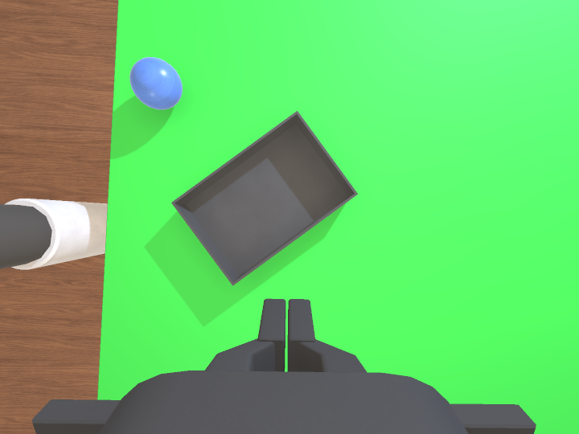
Q1. The tray near column 264, row 198 is less than 9 inches from camera, true?
A1. nope

Q2. Which is further into the scene, the ball near column 156, row 83 or the spot at column 471, row 374? Tell me briefly.
A2. The farther one is the spot at column 471, row 374.

Q3. Measured from the camera, is the spot at column 252, row 98 farther than the spot at column 88, row 317?
A3. nope

Q4. Tell me the distance from the viewpoint to the spot at column 394, row 204. Measure in inches. Tell me briefly.
A4. 13.6 inches from the camera.

Q5. depth from camera for the spot at column 418, row 282
Measure in inches. Tell me briefly.
A5. The depth is 13.6 inches.

Q6. From where this photo was taken, how far away is the spot at column 456, row 372? Measure in inches. Tell me briefly.
A6. It's about 13.7 inches away.

Q7. Can you tell how far the spot at column 254, row 290 is from the camera? Measure in inches. Tell me briefly.
A7. Estimated at 13.5 inches.

